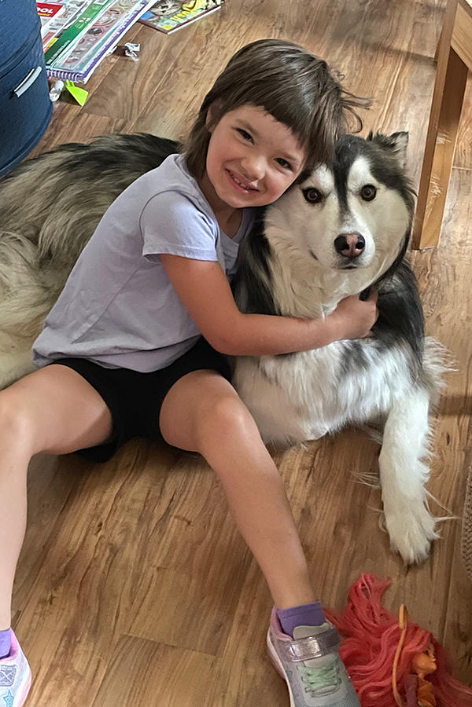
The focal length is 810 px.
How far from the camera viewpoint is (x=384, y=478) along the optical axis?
1.59 meters

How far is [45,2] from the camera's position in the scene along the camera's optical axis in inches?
116

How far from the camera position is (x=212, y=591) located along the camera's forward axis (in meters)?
1.46

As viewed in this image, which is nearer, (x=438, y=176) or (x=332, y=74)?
(x=332, y=74)

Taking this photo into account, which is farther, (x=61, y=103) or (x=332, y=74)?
(x=61, y=103)

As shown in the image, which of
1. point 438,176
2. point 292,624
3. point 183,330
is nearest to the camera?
point 292,624

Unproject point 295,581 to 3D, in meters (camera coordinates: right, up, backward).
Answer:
(0.10, -0.38, -1.33)

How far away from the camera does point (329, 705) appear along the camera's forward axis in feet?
4.06

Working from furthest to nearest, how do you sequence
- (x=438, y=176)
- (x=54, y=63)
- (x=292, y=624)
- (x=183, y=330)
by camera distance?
(x=54, y=63)
(x=438, y=176)
(x=183, y=330)
(x=292, y=624)

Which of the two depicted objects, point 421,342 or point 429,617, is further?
point 421,342

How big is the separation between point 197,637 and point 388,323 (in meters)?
0.69

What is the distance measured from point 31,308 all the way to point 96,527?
1.83 ft

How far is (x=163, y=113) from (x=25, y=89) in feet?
1.76

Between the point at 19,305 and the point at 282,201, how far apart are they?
735mm

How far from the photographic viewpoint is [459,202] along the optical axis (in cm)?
233

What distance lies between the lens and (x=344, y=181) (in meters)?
1.37

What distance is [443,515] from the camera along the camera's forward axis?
158cm

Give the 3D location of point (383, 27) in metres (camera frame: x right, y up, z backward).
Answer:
(0.57, 1.27, -3.12)

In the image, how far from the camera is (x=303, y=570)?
134cm

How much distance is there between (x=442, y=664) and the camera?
51.6 inches

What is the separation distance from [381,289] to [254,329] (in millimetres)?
290

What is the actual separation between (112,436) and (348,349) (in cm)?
49

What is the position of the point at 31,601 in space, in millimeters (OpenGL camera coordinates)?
(-362, -440, -1430)
